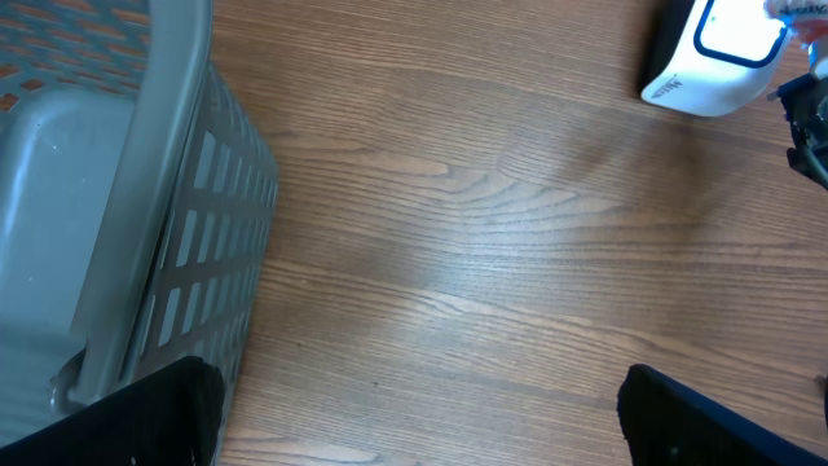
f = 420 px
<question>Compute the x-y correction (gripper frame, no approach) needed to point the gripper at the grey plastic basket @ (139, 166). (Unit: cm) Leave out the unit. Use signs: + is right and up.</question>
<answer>-7.6, 3.8</answer>
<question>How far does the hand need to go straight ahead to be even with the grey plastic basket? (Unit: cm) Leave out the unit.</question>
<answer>4.1</answer>
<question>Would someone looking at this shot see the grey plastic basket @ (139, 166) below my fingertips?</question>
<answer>no</answer>
